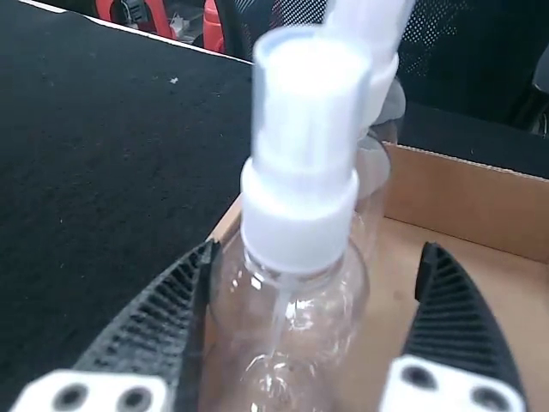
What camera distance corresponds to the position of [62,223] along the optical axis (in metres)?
0.235

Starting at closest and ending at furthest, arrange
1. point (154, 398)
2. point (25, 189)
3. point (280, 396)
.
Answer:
point (154, 398) → point (280, 396) → point (25, 189)

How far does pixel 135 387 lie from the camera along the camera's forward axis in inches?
3.00

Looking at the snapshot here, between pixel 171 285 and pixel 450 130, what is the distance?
0.874ft

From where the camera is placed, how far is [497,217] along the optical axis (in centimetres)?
21.1

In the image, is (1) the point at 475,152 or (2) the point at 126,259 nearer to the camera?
(2) the point at 126,259

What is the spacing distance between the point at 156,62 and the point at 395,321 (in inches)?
12.88

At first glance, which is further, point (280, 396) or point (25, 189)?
point (25, 189)

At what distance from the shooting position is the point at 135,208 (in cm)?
24.3

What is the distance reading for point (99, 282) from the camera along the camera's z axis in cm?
20.4

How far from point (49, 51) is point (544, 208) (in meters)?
0.455

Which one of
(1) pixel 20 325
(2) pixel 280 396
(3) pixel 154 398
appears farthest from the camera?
(1) pixel 20 325

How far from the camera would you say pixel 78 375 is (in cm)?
7.8

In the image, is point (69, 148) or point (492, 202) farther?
point (69, 148)

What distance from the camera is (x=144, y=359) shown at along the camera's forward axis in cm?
8.6

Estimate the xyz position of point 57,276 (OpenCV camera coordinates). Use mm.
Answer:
(-113, 40, 208)

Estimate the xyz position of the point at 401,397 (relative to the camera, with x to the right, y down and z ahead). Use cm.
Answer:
(2.5, 3.7, 7.3)

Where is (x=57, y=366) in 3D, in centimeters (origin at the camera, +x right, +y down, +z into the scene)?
(-9.5, 7.4, 17.4)

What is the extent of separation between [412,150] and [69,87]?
1.003 ft

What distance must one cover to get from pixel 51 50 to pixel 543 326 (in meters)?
0.479

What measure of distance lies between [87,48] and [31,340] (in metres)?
0.331

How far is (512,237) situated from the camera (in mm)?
213

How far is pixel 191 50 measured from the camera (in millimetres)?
404
